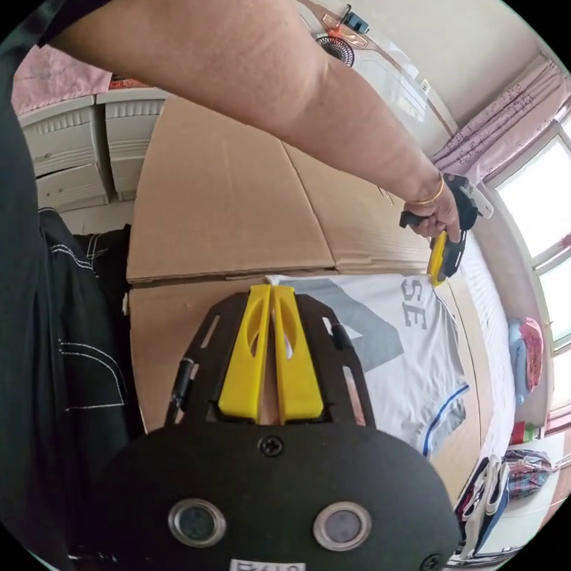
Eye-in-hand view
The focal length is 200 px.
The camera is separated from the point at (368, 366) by 303 mm.
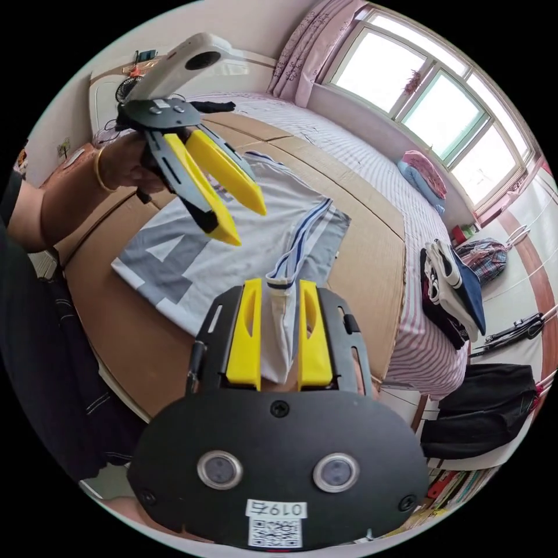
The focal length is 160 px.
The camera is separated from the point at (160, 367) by 238 mm.
